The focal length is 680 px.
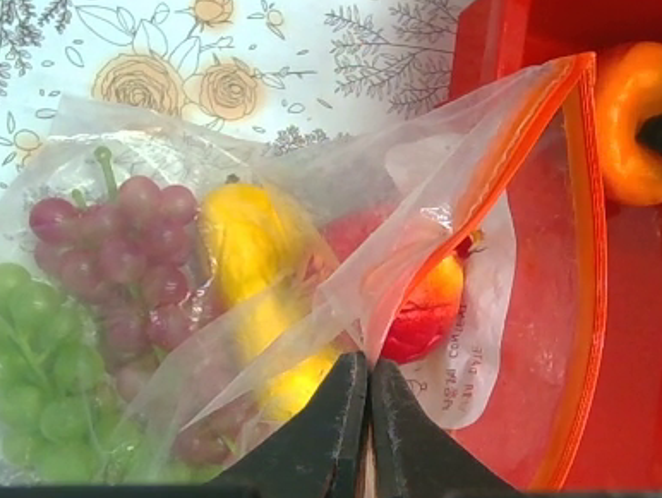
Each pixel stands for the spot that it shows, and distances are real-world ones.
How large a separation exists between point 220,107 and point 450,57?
5.07 inches

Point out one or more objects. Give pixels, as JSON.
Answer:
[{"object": "orange-red zipper", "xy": [589, 253]}, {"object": "red fruit", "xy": [422, 313]}]

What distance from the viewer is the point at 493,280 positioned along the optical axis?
262 mm

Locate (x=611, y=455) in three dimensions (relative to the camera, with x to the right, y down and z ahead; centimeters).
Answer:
(17.5, 12.8, 40.0)

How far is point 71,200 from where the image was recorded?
29.0 centimetres

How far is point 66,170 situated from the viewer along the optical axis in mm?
295

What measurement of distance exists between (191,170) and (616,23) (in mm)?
239

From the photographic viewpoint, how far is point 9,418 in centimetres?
28.2

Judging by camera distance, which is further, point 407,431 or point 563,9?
point 563,9

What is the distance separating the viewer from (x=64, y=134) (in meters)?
0.30

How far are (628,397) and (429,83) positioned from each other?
0.23 meters

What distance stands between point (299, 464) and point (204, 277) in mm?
198

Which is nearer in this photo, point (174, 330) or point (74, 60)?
point (174, 330)

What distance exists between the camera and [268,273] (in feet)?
0.88

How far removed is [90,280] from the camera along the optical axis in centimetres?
28.1

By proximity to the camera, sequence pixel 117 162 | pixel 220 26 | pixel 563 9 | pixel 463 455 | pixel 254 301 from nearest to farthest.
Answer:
pixel 463 455
pixel 254 301
pixel 117 162
pixel 220 26
pixel 563 9

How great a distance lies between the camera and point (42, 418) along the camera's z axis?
0.910ft

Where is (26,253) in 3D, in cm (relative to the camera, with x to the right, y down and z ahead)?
(-12.5, 0.2, 28.5)
